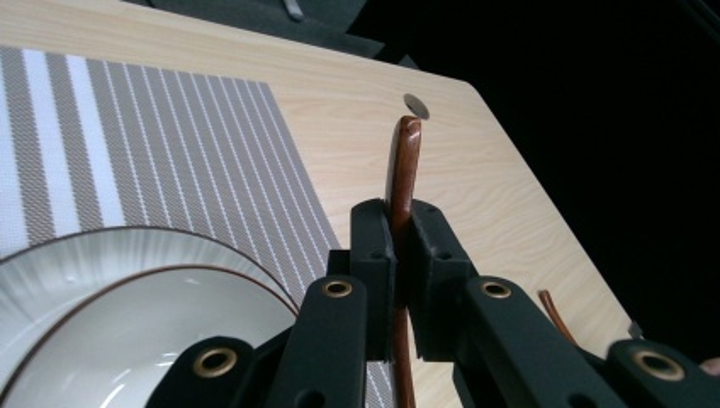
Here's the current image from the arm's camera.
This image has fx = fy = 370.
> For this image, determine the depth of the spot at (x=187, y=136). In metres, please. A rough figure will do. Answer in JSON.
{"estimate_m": 0.29}
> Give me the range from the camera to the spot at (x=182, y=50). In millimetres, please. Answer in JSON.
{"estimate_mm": 330}
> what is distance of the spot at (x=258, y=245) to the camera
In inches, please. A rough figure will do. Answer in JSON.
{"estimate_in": 11}
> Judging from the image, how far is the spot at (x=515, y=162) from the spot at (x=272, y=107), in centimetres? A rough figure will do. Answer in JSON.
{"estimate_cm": 46}
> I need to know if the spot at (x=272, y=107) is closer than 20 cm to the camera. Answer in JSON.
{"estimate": false}
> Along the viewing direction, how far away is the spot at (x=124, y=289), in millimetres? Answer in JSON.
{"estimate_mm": 143}
